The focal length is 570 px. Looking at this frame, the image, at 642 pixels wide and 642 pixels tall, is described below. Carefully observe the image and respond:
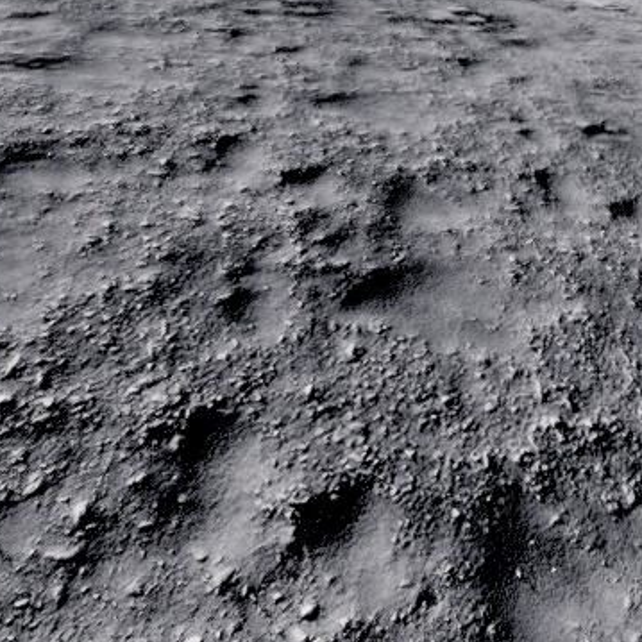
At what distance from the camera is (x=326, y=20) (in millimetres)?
11078

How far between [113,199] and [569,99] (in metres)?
8.07

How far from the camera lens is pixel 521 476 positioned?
13.7 ft

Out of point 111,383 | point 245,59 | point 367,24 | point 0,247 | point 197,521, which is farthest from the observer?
point 367,24

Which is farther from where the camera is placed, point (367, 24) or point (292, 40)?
point (367, 24)

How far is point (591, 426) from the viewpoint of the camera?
4.62 meters

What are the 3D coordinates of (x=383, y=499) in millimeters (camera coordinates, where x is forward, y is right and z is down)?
(3876, 421, 1205)

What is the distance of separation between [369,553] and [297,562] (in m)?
0.46

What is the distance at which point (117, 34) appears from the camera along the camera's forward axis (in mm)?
8873

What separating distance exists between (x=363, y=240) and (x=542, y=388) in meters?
2.26

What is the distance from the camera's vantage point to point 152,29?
30.4 feet

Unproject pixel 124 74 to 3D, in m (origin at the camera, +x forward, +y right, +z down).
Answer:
(7.83, -2.71, -3.40)

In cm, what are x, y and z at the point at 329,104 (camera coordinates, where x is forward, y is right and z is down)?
(816, 12, -310)

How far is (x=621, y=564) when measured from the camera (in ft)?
12.6

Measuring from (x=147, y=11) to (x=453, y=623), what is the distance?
10390 mm

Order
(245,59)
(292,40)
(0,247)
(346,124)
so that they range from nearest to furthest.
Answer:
(0,247) < (346,124) < (245,59) < (292,40)

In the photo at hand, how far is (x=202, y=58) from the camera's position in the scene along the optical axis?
28.5ft

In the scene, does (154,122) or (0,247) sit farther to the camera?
(154,122)

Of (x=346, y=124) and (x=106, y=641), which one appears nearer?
(x=106, y=641)

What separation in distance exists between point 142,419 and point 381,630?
2.06m

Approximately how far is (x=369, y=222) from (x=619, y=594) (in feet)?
13.1

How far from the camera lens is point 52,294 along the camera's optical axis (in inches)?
184

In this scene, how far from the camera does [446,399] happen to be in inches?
180
